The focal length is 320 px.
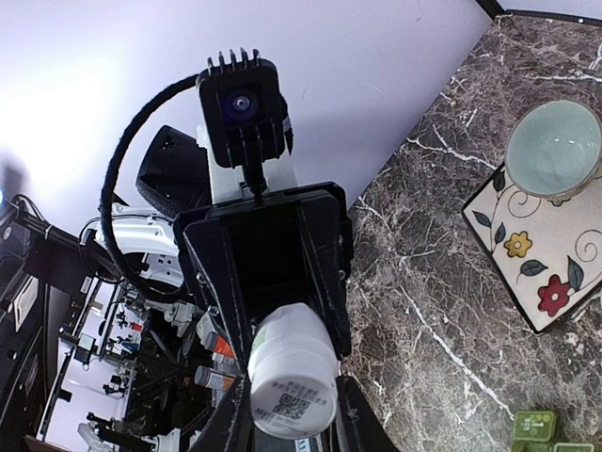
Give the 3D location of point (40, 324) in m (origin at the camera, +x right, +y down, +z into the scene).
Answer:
(-4.492, 1.744, 4.367)

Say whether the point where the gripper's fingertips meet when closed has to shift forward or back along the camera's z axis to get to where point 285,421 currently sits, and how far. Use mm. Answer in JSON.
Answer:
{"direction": "back", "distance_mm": 20}

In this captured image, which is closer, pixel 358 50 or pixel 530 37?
pixel 530 37

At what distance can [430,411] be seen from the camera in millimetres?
321

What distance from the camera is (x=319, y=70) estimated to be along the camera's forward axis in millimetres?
574

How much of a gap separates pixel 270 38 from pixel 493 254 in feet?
1.70

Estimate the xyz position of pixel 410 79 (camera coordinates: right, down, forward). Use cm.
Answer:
(24.4, -30.2, 58.7)

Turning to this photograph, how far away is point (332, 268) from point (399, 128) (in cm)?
59.8

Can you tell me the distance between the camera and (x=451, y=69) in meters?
0.57

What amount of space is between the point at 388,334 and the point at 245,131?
398 millimetres

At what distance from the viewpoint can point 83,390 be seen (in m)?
2.86

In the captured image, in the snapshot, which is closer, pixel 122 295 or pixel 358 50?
pixel 358 50

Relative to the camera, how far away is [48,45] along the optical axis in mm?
464

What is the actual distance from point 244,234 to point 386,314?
365mm

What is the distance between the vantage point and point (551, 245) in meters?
0.27

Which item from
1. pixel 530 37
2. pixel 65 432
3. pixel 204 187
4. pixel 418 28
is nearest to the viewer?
pixel 204 187

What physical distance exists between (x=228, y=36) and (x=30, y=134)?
51.2 cm

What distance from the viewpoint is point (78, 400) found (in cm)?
274.6

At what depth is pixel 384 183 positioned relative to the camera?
2.026 ft

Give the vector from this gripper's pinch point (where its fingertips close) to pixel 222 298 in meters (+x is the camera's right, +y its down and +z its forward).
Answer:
(-0.029, -0.023, 0.034)

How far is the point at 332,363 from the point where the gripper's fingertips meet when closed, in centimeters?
1.6

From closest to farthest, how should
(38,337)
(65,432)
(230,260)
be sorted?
(230,260) < (65,432) < (38,337)

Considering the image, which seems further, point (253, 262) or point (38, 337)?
point (38, 337)

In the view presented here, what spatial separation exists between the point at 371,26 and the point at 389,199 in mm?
340

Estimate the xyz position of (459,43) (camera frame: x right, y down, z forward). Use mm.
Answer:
(355, -387, 545)

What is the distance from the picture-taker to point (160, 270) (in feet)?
1.55

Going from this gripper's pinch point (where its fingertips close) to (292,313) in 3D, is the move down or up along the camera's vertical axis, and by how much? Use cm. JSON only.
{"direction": "up", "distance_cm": 2.1}
